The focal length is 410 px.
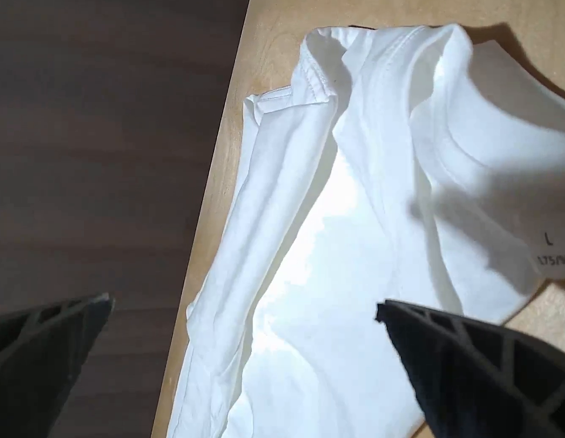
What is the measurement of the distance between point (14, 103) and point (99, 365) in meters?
0.796

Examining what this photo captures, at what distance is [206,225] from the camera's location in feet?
1.378

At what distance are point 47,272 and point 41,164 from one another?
289 mm

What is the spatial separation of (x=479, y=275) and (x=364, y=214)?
0.069 m

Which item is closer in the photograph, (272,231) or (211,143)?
(272,231)

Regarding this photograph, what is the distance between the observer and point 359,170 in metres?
0.216

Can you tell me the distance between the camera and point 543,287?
0.145 meters

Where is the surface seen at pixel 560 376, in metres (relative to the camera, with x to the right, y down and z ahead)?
(0.048, 0.027, 0.068)

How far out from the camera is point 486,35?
0.161 m

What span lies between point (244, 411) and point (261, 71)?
27.6cm

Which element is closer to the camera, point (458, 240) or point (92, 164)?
point (458, 240)

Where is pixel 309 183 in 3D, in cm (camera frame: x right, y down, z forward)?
(1.6, -2.0, 23.9)

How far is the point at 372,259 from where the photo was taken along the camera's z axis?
0.697ft

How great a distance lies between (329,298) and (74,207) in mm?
808

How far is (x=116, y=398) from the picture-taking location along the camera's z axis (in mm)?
1263

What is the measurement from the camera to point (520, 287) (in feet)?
0.483

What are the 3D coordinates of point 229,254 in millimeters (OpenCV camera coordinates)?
(-39, 27, 307)

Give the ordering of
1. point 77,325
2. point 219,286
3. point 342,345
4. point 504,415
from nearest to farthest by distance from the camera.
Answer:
point 504,415
point 77,325
point 342,345
point 219,286

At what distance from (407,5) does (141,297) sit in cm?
105.9

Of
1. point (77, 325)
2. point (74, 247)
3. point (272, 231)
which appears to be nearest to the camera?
point (77, 325)

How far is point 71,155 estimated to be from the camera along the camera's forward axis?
81.2 cm

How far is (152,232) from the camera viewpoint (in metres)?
1.010

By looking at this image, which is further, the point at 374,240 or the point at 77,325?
the point at 374,240
